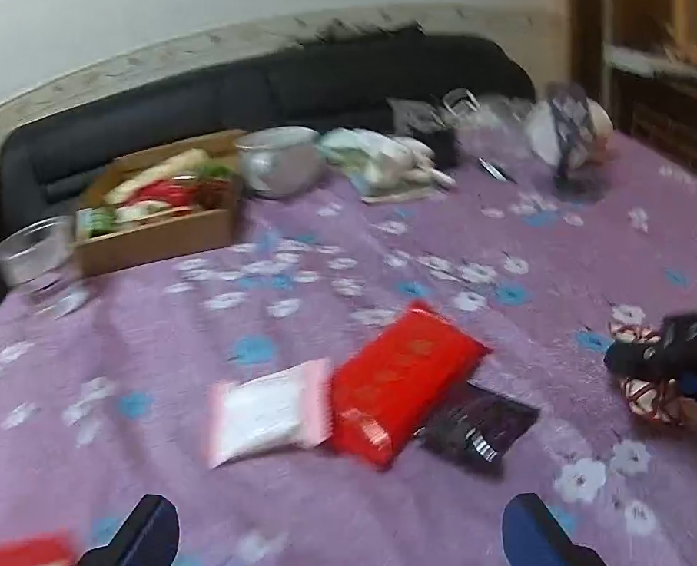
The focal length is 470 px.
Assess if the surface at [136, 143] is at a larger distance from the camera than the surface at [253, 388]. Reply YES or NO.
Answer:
YES
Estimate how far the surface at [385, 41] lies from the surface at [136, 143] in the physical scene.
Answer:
approx. 85.2 cm
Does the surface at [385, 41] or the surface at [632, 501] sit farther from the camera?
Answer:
the surface at [385, 41]
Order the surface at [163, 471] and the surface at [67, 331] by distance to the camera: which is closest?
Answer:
the surface at [163, 471]
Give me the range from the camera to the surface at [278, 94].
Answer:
approx. 136.1 cm
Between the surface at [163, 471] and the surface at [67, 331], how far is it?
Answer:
approx. 18.5 cm
